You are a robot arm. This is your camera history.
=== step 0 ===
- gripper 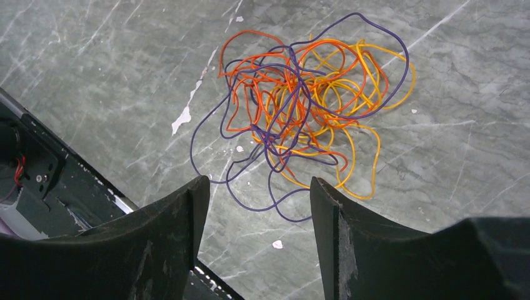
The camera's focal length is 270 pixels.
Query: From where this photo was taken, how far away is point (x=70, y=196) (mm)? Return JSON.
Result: {"result_mm": 370}
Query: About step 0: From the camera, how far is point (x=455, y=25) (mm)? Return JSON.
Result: {"result_mm": 230}
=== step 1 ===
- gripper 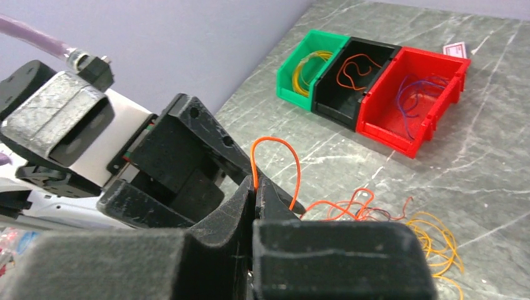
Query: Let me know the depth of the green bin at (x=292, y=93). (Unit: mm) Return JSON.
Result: {"result_mm": 651}
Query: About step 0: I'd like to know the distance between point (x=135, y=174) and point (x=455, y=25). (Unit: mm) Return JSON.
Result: {"result_mm": 371}
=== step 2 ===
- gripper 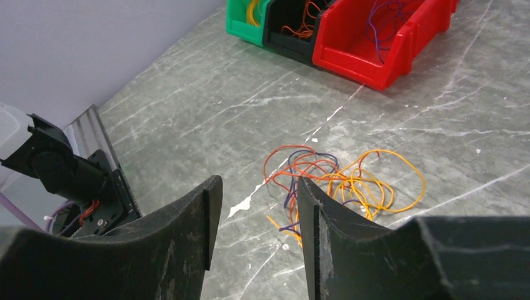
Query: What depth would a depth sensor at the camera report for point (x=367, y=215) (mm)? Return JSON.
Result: {"result_mm": 285}
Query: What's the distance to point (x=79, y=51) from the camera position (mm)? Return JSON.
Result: {"result_mm": 597}
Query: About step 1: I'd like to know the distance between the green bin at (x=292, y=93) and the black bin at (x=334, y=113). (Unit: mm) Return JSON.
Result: {"result_mm": 128}
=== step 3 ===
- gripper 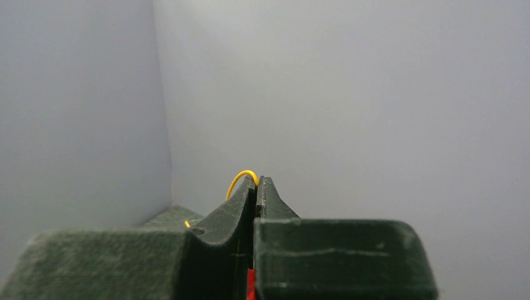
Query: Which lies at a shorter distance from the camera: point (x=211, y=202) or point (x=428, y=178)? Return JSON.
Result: {"result": "point (x=428, y=178)"}
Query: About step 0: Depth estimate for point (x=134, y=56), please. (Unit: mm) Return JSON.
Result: {"result_mm": 341}
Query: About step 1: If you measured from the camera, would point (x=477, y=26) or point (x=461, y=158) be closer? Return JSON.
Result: {"result": "point (x=461, y=158)"}
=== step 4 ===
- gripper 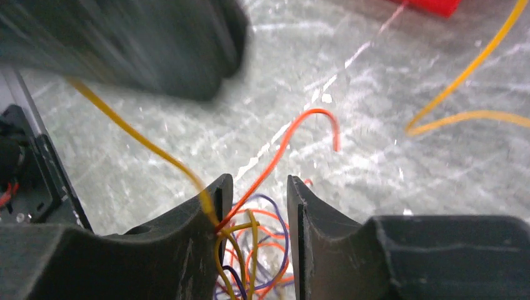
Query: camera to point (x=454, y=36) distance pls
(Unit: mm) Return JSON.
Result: {"result_mm": 216}
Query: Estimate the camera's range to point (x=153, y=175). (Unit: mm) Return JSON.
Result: {"result_mm": 273}
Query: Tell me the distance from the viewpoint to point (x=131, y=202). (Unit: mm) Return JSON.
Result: {"result_mm": 272}
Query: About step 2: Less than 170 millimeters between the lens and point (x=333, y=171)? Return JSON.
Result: {"result": false}
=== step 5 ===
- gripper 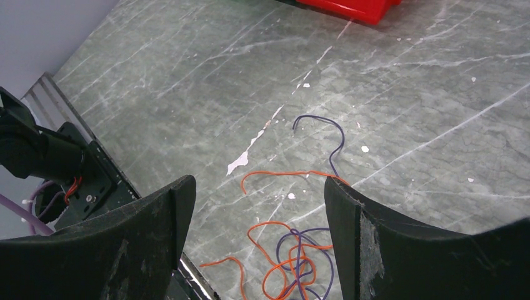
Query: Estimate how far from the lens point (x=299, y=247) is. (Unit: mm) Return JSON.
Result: {"result_mm": 280}
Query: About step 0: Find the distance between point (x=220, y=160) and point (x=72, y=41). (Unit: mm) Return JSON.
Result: {"result_mm": 288}
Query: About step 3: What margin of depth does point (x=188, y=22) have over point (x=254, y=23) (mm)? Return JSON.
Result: {"result_mm": 114}
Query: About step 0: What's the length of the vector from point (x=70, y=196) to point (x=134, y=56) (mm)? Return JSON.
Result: {"result_mm": 211}
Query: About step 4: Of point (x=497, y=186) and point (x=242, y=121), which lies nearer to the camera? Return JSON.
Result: {"result": "point (x=497, y=186)"}
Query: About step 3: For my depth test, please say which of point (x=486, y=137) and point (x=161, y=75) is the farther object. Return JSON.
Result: {"result": "point (x=161, y=75)"}
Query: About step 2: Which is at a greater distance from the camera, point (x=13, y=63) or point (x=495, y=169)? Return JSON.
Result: {"result": "point (x=13, y=63)"}
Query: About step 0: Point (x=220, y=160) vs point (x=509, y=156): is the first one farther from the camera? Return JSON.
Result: {"result": true}
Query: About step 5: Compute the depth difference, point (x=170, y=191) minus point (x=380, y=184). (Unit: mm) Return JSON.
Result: {"result_mm": -160}
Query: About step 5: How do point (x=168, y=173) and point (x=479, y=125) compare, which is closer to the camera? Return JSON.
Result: {"result": "point (x=479, y=125)"}
